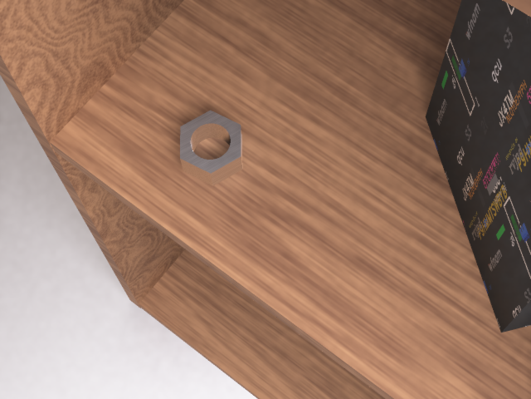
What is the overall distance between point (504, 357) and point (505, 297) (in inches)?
1.13

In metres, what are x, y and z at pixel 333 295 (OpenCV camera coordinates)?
(0.028, 0.039, 0.367)

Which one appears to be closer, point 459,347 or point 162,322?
point 459,347

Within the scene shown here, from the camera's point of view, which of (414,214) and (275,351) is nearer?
(414,214)

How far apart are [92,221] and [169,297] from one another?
0.166m

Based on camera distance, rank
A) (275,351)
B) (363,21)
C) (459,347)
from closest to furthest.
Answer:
1. (459,347)
2. (363,21)
3. (275,351)

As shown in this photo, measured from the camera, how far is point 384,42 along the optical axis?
0.411 m

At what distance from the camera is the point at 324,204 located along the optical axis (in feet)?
1.252

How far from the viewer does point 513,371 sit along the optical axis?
13.92 inches

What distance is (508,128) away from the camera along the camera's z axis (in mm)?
298

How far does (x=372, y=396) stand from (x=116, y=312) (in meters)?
0.190

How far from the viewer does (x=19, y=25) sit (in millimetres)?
327

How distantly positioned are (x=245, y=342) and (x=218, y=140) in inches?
10.34

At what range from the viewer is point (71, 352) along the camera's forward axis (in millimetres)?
635

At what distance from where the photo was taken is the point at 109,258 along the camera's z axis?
1.810ft

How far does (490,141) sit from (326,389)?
0.331 meters

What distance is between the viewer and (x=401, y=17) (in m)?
0.416

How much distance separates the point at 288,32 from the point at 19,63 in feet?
0.425

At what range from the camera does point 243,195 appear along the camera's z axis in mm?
384

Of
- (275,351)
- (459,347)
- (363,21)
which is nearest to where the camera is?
(459,347)

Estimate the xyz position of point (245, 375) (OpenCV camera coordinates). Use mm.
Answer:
(-14, 120, 616)

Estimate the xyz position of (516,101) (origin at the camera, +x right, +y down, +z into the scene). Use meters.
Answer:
(0.080, -0.031, 0.286)
